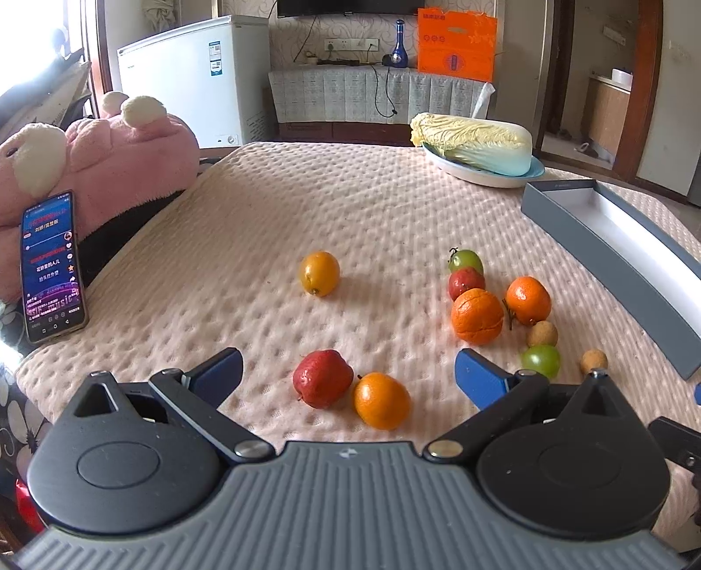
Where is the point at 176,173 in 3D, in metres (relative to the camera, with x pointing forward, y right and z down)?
(0.358, -0.219, -0.128)

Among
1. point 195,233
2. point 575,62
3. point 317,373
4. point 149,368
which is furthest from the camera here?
point 575,62

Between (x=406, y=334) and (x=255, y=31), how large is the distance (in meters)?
1.973

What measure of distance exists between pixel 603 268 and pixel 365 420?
285 millimetres

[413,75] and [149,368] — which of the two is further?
[413,75]

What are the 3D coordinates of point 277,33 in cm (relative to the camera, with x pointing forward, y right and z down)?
(169.0, -47.6, -159.2)

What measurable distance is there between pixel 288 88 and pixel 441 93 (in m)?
0.835

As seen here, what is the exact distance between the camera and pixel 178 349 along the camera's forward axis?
0.215 meters

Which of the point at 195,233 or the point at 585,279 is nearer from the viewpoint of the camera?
the point at 585,279

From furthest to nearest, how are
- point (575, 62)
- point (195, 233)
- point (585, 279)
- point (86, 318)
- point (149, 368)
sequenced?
point (575, 62) → point (195, 233) → point (585, 279) → point (86, 318) → point (149, 368)

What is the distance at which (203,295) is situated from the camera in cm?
26.1

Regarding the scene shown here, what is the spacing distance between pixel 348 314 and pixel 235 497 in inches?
8.10

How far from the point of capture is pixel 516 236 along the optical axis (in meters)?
0.336

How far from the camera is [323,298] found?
261 millimetres

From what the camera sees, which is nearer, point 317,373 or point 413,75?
point 317,373

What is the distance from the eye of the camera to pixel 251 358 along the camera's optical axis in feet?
0.707

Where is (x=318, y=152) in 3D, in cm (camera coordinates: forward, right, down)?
(52.5, -5.3, -20.7)

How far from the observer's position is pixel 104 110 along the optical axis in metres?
0.385

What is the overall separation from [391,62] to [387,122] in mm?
432

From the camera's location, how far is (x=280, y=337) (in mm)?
231

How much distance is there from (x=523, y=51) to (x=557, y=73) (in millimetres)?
1462

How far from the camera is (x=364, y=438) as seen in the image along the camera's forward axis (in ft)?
0.565

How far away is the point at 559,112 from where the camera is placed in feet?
8.492
